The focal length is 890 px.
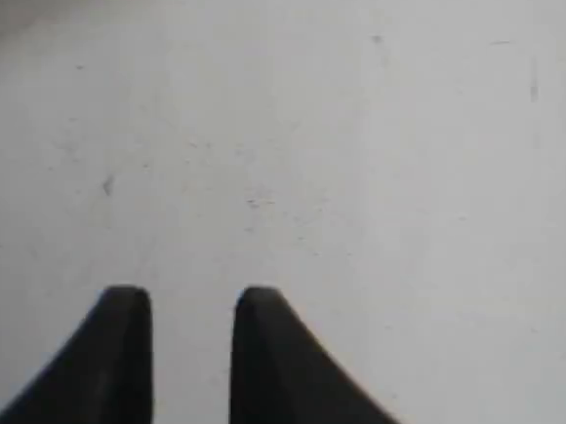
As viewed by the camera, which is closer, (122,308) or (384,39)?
(122,308)

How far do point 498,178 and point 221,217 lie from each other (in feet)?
0.297

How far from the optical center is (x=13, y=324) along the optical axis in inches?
11.99

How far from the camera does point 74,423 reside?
8.0 centimetres

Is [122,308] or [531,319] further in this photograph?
[531,319]

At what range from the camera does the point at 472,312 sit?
301 mm

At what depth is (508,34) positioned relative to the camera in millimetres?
289

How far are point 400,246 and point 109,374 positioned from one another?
21.6cm

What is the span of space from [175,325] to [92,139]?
0.227ft

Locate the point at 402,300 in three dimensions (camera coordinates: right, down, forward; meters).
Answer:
(0.039, 0.029, 0.301)

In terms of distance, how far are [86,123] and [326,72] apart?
3.25 inches

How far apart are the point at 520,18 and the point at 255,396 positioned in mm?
224

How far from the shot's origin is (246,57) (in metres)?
0.291

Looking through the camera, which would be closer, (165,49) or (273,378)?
(273,378)

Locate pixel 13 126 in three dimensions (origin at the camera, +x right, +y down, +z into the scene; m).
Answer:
(-0.092, -0.029, 0.295)

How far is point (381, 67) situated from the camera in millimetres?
291

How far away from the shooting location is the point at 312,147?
0.966 ft

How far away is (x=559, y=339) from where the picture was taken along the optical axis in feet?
0.990

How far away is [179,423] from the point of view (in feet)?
1.010

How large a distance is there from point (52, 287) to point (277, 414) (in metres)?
0.232

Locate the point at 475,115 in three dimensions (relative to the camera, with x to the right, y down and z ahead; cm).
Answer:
(6.2, -3.1, 29.2)
